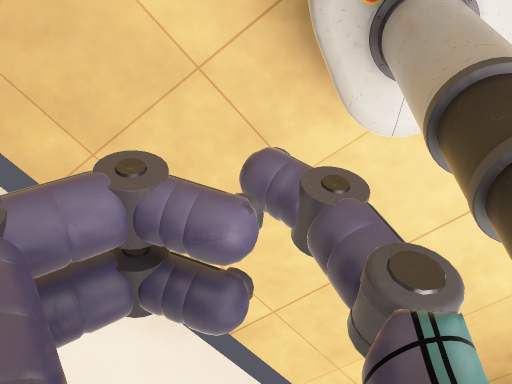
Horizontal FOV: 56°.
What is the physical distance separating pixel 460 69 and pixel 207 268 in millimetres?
558

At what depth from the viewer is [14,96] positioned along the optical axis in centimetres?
124.0

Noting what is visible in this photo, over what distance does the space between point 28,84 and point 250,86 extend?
21.98 inches

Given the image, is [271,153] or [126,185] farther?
[271,153]

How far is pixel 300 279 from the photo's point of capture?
157.7cm

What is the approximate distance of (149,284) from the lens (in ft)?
0.245

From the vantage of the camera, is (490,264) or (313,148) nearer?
(313,148)

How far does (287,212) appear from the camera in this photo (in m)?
0.085

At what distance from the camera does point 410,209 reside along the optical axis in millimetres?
1396

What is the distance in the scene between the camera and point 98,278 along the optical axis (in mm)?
72

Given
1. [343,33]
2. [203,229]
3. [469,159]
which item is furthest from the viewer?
[343,33]

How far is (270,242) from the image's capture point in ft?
4.890

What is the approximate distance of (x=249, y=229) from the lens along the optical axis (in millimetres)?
65

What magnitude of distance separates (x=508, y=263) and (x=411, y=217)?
1.212 feet

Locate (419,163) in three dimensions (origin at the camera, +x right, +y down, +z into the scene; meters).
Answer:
(0.440, -0.077, 1.306)

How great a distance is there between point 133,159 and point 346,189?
0.035 meters

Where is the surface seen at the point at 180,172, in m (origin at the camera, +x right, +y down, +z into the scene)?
(-0.211, -0.054, 1.355)

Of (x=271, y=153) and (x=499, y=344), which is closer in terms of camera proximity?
(x=271, y=153)

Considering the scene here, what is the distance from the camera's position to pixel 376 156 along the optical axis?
4.261 ft

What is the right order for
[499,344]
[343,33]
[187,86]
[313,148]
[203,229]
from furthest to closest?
[499,344] → [313,148] → [187,86] → [343,33] → [203,229]

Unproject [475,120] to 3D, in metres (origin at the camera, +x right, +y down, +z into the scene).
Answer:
(0.225, -0.073, 0.499)

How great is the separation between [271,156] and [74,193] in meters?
0.038
